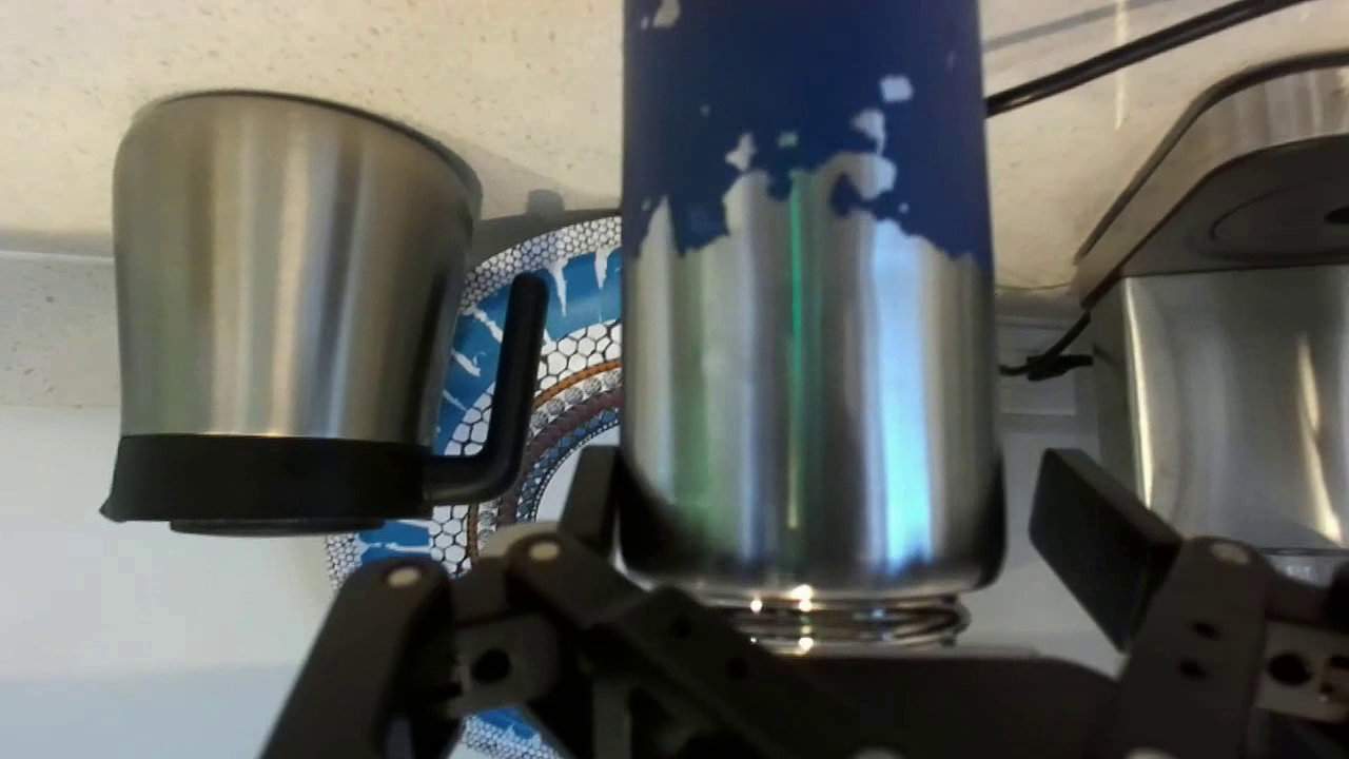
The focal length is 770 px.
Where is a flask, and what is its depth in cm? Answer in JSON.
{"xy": [806, 347], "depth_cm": 13.1}
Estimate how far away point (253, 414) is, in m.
0.307
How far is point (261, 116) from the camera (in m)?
0.317
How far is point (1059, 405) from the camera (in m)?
0.673
